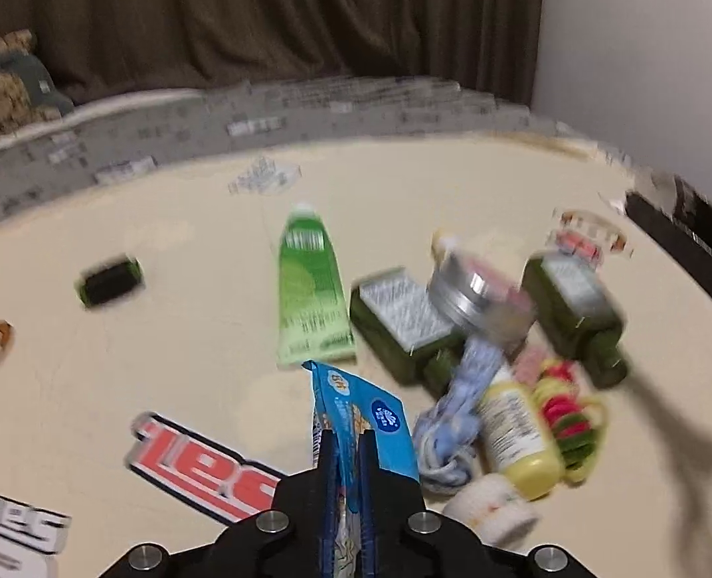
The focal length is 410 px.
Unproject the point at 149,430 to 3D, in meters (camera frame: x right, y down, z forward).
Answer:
(-0.107, 0.070, 0.183)

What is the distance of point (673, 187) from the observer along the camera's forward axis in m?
0.15

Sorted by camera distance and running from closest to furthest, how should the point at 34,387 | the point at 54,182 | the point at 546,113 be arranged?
the point at 34,387, the point at 54,182, the point at 546,113

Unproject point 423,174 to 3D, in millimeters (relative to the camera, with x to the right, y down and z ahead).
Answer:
(78, -136, 465)

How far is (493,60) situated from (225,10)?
110.6cm

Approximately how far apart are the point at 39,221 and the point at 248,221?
29.6 cm

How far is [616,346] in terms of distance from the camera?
0.21 meters

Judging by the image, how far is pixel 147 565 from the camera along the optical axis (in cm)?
5.6

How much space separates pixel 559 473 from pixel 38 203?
0.64m

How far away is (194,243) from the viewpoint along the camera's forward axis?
335 mm

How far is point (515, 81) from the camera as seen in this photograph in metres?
1.60

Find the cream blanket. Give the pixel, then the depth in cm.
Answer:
[84, 390], 20.2 cm

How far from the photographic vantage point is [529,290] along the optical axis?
0.27 meters

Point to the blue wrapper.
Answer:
(362, 417)

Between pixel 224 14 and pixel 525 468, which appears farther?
pixel 224 14

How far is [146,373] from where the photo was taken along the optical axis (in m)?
0.21

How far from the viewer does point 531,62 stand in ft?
5.00

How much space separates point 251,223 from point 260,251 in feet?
0.17

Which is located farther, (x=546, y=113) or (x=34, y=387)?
(x=546, y=113)
